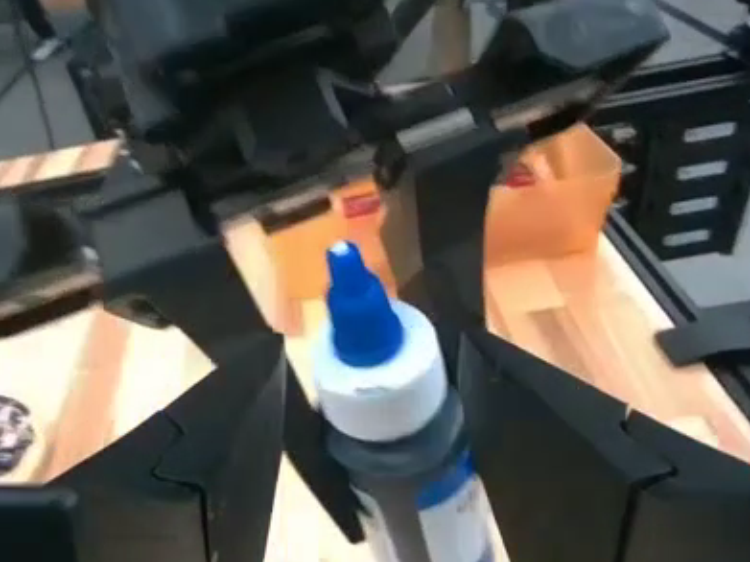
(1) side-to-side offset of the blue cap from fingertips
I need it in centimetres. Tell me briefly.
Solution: 0.2 centimeters to the left, roughly.
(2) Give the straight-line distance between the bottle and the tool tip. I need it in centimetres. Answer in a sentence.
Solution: That's about 1.1 centimeters.
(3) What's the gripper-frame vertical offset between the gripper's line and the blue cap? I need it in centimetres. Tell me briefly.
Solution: Should be 0.2 centimeters up.
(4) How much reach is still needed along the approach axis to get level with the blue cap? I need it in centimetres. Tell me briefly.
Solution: Looks like 0.6 centimeters.
